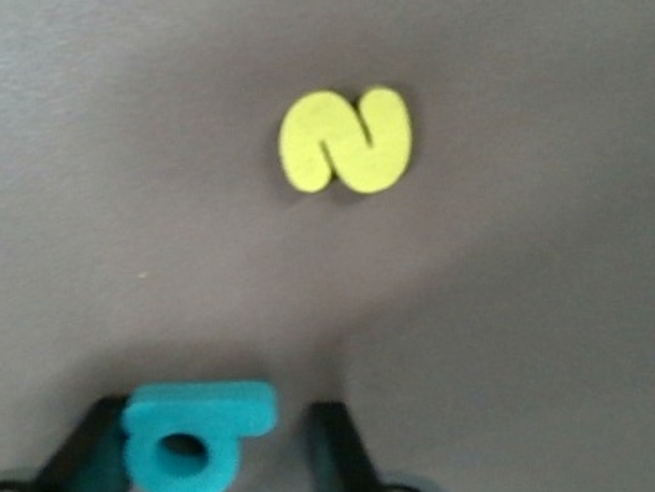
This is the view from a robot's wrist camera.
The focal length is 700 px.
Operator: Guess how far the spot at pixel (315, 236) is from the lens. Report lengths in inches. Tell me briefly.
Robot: 5.7 inches, roughly.
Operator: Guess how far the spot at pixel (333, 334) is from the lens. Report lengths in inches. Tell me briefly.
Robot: 5.9 inches, roughly.
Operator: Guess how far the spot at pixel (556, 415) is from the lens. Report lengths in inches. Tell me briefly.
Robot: 6.3 inches, roughly.
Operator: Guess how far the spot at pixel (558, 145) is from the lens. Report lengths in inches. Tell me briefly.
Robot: 5.6 inches, roughly.
